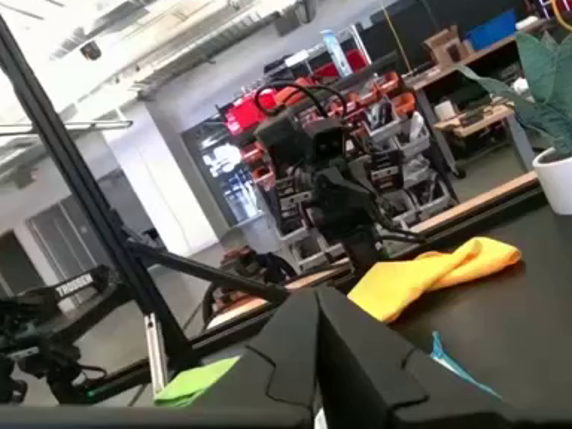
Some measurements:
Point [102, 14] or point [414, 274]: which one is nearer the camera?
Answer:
Point [414, 274].
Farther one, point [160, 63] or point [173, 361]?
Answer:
Point [160, 63].
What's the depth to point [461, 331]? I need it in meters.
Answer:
0.514 m.
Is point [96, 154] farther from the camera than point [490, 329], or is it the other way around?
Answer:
Point [96, 154].
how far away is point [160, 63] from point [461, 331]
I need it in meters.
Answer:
4.852 m.
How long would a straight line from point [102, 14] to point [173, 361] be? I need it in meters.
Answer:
4.074 m.
